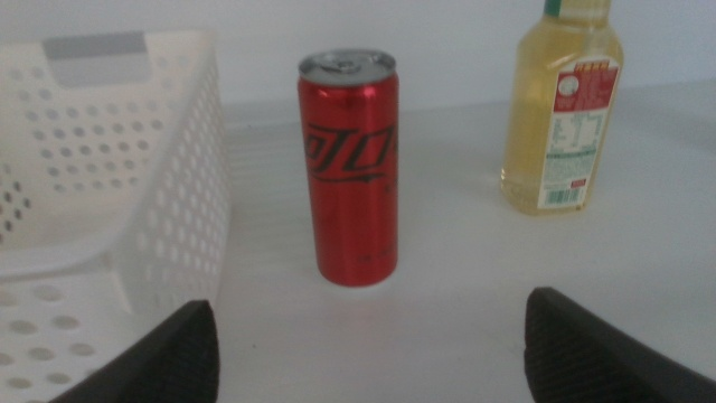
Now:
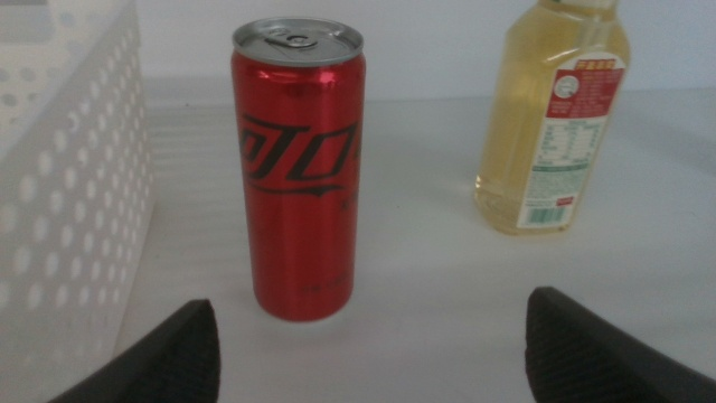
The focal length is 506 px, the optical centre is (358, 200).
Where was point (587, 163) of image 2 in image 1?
[595, 149]
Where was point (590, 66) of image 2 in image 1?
[587, 67]
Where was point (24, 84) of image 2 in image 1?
[130, 112]
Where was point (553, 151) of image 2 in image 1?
[563, 140]
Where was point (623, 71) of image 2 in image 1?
[618, 69]
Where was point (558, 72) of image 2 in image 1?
[560, 74]
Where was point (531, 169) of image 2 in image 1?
[546, 157]
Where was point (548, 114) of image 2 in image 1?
[555, 109]
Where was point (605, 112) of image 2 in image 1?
[606, 104]
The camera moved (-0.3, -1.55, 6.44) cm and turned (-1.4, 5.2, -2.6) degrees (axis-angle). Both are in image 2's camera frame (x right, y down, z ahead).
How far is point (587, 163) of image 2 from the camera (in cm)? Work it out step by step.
Same point in image 1: (595, 149)
Lens distortion: small
With the camera's turn undone = (595, 149) rotated by (1.4, -5.2, 2.6) degrees = (544, 148)
Parallax in x = 544 - 587 = -43 px
Pixels from centre = 544 - 358 = 186 px
Depth = (focal length × move right - pixels from centre × move ahead) / parallax = (506 × (-0.3) - 186 × 6.44) / (-43) = (-151.8 - 1197.84) / (-43) = -1349.64 / (-43) = 31.4 cm
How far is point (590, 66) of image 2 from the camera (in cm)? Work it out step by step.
Same point in image 1: (587, 67)
Lens distortion: small
With the camera's turn undone = (587, 67) rotated by (1.4, -5.2, 2.6) degrees = (541, 68)
Parallax in x = 541 - 590 = -49 px
Pixels from centre = 541 - 358 = 183 px
Depth = (focal length × move right - pixels from centre × move ahead) / parallax = (506 × (-0.3) - 183 × 6.44) / (-49) = (-151.8 - 1178.52) / (-49) = -1330.32 / (-49) = 27.1 cm
